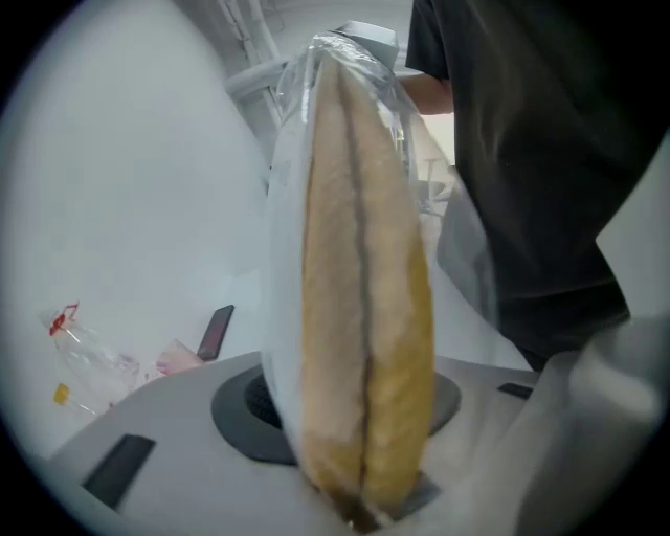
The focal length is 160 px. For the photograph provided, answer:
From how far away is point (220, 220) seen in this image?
22.17 inches

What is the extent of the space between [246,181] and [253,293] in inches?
36.28

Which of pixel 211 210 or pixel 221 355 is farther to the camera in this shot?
pixel 211 210

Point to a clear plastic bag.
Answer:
(281, 208)

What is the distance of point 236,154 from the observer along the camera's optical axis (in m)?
0.851

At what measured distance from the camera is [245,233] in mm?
747

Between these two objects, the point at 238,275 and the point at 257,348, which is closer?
the point at 257,348

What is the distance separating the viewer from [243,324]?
1.124 ft

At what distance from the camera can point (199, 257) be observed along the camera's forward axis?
40.7 cm

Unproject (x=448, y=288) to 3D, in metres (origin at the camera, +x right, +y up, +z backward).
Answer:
(0.199, -0.037, -0.245)

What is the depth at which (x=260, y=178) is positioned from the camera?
4.061ft

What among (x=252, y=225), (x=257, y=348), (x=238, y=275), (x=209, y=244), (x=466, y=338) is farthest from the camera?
(x=252, y=225)

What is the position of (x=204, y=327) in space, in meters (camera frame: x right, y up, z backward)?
(-0.361, -0.164, -0.345)

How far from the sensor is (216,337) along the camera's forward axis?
1.033 feet

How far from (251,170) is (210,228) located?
35.69 inches

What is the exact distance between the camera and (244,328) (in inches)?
12.99

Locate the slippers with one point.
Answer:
(360, 314)

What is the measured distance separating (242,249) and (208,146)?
1.909ft

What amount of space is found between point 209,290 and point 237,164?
90.9cm
